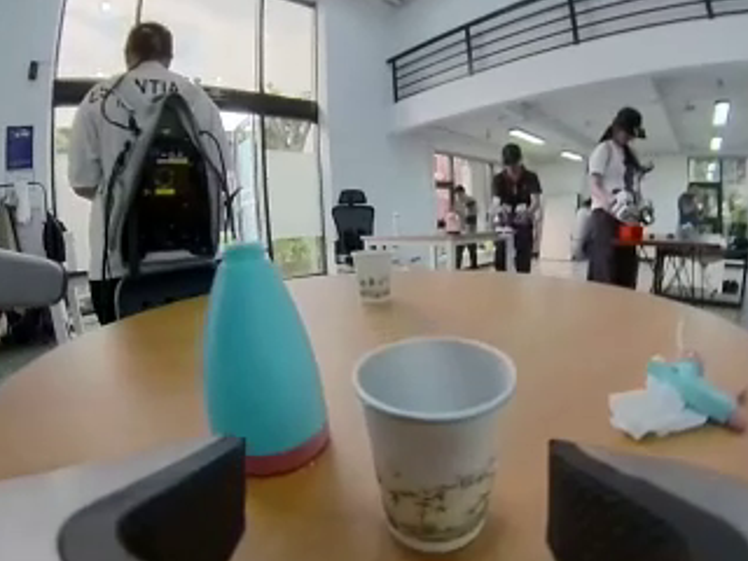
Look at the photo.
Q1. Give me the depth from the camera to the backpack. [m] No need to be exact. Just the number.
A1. 0.82

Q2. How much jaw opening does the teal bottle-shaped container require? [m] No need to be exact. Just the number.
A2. 0.07

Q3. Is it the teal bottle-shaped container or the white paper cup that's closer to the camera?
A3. white paper cup

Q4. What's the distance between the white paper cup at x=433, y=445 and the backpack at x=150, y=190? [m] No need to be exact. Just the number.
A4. 1.01

